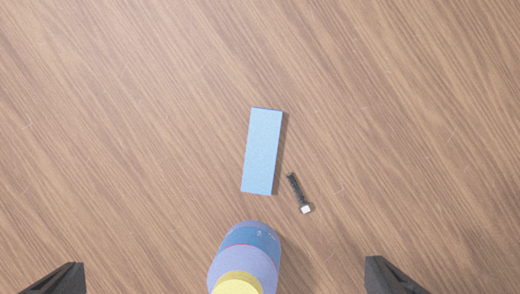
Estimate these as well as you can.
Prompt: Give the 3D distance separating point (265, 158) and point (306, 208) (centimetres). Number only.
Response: 4.8

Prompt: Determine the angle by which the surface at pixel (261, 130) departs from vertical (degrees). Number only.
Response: 90

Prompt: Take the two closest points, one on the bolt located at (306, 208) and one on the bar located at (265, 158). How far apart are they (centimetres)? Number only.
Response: 0.8

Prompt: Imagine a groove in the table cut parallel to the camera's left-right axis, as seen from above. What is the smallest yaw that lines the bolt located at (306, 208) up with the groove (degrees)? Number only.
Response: 64

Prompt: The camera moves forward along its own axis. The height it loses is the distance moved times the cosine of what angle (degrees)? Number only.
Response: 10

